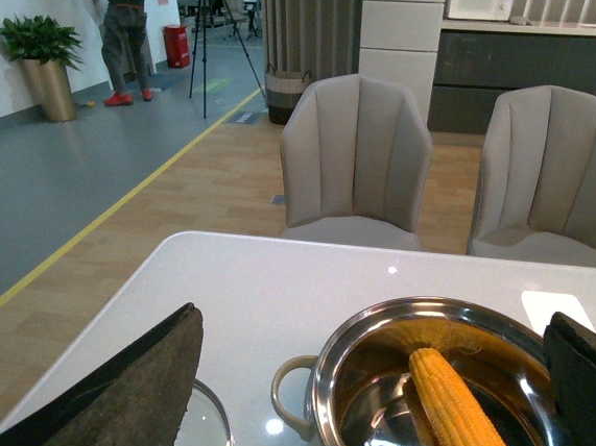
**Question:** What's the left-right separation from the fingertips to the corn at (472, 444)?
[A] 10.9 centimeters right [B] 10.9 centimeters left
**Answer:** [A] 10.9 centimeters right

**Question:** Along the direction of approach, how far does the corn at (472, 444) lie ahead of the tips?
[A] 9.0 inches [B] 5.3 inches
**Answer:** [B] 5.3 inches

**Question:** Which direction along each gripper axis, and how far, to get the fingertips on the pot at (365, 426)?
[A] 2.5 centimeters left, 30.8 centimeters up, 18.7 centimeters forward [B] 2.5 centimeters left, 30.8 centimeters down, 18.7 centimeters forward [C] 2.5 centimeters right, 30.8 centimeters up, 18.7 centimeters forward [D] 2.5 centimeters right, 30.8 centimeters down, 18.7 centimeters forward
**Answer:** [D] 2.5 centimeters right, 30.8 centimeters down, 18.7 centimeters forward

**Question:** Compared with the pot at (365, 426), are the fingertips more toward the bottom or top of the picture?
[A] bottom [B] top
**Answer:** [B] top

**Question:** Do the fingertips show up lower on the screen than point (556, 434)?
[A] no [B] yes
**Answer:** [A] no

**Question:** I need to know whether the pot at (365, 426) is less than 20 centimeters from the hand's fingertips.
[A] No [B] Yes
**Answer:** [A] No

